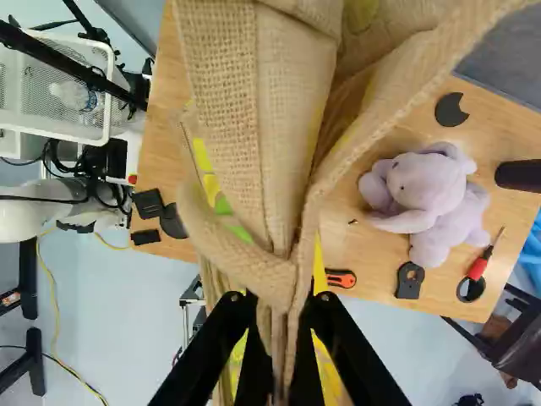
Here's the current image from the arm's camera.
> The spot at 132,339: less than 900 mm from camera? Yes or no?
No
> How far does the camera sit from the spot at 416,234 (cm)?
Around 45.8 cm
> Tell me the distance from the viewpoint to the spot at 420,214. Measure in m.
Around 0.356 m
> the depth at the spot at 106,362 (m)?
Around 1.388 m
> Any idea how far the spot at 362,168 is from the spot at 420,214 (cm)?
Around 18.2 cm
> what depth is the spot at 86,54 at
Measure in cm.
Around 42.9 cm
